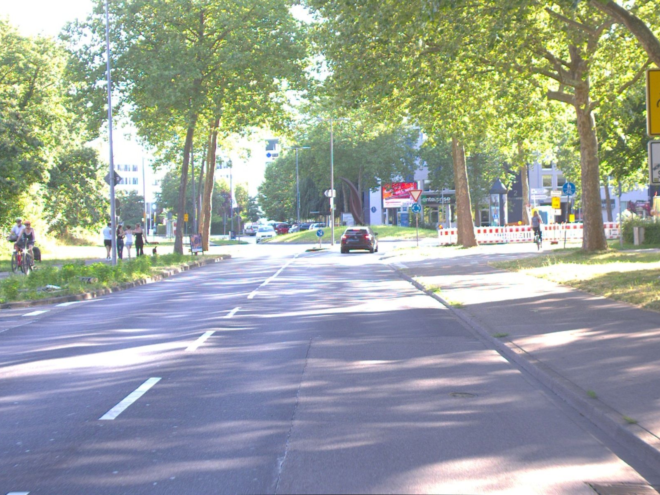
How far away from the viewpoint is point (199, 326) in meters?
20.8

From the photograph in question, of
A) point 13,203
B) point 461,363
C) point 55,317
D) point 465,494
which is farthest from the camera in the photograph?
point 13,203

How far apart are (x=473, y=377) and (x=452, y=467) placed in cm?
544

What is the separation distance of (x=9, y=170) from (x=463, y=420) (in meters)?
61.6

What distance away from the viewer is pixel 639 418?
1056 centimetres

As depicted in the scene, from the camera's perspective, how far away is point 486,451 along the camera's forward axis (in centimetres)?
956

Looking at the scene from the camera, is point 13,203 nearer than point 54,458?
No

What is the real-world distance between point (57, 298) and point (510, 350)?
1435 centimetres

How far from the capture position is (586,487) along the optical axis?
8257 mm

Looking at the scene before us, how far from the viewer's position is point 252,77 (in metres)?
63.0

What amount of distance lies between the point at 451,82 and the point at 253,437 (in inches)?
1286

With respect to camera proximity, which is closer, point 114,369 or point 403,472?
point 403,472

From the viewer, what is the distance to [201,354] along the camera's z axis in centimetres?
1620

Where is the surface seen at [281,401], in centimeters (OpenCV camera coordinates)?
(-41, 129, 1193)

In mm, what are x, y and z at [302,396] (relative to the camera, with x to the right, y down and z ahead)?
(-244, 1298, 12402)

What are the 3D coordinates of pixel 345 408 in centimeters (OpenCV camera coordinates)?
(12, 132, 1169)

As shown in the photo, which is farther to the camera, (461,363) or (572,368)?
(461,363)

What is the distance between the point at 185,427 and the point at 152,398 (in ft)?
5.03

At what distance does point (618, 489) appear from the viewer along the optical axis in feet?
27.0

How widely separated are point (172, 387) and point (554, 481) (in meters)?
5.13

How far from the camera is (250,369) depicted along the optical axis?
1483cm

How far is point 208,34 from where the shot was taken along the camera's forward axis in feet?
213

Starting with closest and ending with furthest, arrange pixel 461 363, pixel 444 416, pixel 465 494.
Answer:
pixel 465 494 < pixel 444 416 < pixel 461 363
